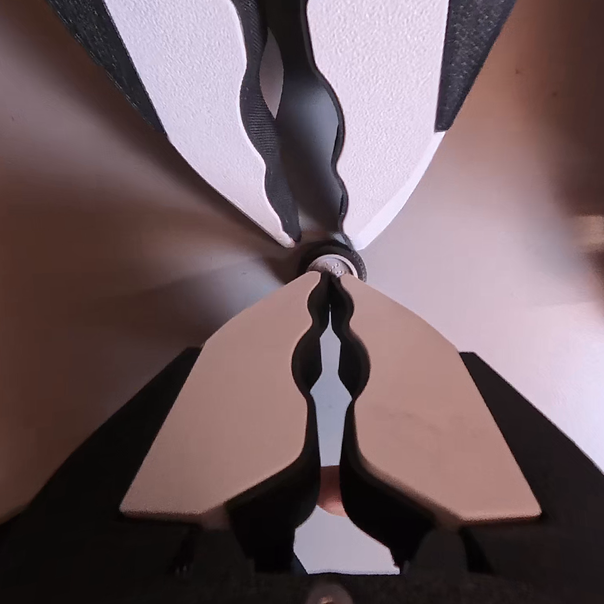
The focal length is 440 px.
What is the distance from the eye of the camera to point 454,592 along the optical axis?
5.0 cm

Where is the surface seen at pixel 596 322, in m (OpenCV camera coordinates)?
(0.108, 0.008, 0.151)

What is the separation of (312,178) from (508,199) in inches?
2.71

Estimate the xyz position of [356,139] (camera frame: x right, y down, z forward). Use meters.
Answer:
(0.014, -0.039, 0.105)

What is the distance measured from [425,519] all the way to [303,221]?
4.48 inches

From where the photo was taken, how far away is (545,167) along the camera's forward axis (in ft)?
0.47

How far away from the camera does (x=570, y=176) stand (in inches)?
5.65

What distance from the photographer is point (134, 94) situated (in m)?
0.10

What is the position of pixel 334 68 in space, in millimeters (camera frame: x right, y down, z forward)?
(7, -49, 91)

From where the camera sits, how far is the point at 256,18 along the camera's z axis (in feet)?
0.31

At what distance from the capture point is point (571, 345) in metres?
0.15

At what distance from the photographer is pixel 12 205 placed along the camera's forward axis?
0.17 metres

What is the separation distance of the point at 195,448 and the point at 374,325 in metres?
0.05

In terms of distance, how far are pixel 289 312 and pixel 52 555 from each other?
64mm

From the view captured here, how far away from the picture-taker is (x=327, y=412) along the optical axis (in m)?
0.17

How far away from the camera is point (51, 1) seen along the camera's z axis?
91mm
